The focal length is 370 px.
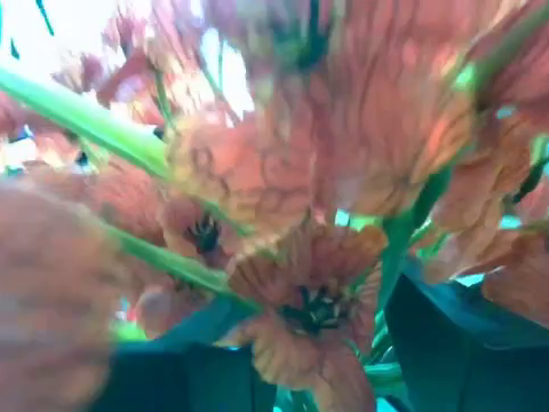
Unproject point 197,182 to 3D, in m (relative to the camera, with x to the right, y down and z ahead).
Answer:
(-0.016, -0.005, 0.080)

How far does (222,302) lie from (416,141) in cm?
5.0

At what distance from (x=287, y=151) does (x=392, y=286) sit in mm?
39

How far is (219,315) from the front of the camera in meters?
0.067

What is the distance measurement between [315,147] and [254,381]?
1.77 inches

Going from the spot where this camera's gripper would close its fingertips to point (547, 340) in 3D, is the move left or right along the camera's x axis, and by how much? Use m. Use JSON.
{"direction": "right", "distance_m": 0.021}

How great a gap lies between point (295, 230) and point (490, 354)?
0.041 m

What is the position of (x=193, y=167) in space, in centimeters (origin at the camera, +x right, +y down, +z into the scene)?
(-1.7, -0.8, 8.0)

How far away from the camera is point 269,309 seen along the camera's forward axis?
73mm

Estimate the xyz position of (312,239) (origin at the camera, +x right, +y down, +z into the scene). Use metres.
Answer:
(0.008, 0.007, 0.078)

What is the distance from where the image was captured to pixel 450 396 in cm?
6.5

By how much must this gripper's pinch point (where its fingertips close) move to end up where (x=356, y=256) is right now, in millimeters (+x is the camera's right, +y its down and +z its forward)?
(-3, -7, -29)

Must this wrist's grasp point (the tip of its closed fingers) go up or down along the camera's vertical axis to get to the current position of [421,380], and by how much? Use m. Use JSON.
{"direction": "down", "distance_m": 0.019}

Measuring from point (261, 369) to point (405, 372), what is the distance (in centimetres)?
3.9

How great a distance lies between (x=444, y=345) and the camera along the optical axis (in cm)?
6.6

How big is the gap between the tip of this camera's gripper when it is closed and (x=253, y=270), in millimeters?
37

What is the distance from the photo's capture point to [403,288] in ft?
0.276

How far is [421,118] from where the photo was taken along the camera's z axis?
0.240 ft

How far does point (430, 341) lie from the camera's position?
71 mm

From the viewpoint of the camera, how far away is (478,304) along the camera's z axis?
67mm

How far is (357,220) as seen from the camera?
77 mm

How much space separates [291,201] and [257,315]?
23 millimetres
